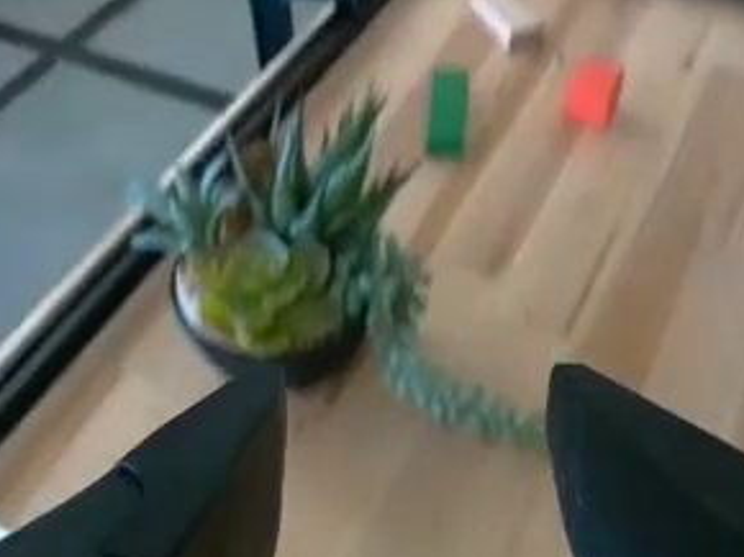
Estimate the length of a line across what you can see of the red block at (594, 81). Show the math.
True size ≈ 4.1 cm
Edge pixels: (585, 122), (600, 59)
Size in the image = √((600 - 585)² + (122 - 59)²) = 65 px
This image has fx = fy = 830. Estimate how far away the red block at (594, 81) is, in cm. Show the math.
Distance = focal length · true size / size in the image = 830 · 4.1 / 65 = 52.4 cm
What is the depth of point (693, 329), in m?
0.43
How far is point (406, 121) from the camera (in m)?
0.56
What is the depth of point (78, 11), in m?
2.45
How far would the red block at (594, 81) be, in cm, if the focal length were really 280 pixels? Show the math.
Distance = focal length · true size / size in the image = 280 · 4.1 / 65 = 17.7 cm
